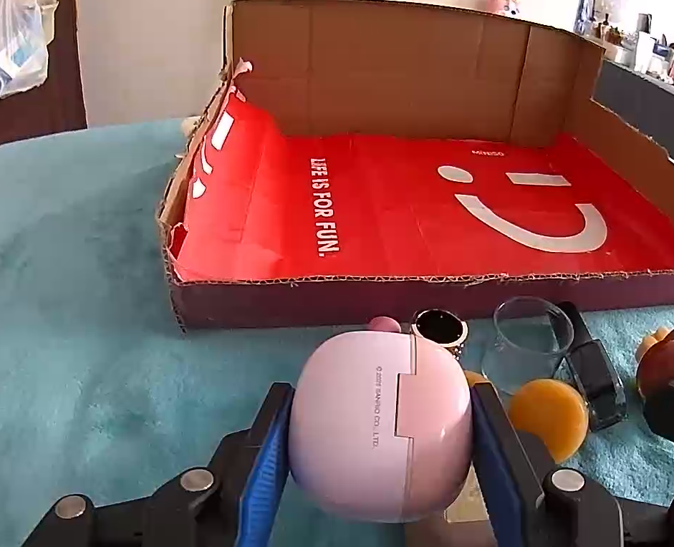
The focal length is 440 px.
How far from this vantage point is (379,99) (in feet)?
1.32

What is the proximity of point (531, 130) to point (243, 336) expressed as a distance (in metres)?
0.38

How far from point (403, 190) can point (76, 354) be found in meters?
0.26

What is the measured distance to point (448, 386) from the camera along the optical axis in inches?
4.04

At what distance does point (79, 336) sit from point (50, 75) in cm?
123.6

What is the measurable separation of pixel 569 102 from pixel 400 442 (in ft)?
1.49

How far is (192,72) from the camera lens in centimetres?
130.4

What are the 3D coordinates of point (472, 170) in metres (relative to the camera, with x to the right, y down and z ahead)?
(0.123, -0.095, 0.385)

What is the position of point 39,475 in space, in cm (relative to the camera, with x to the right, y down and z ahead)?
(-13.1, 8.5, 14.5)

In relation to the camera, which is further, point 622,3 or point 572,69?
point 622,3

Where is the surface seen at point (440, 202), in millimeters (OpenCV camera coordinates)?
(78, -54, 326)

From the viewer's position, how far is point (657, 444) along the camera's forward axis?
165mm

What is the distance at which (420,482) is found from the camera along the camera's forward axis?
9.2 cm

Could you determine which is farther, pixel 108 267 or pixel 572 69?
pixel 572 69

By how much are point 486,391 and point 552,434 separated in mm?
73

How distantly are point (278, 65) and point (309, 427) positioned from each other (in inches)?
14.18

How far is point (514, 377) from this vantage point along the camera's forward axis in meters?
0.19

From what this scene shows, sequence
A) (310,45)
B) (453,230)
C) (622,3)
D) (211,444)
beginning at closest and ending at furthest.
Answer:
(211,444) → (453,230) → (310,45) → (622,3)

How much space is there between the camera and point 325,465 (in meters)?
0.09

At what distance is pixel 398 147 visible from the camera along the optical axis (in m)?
0.41

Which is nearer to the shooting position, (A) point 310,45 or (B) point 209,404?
(B) point 209,404

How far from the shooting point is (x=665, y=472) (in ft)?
0.50

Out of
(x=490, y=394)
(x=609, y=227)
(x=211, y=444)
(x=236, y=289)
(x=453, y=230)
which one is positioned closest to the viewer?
(x=490, y=394)
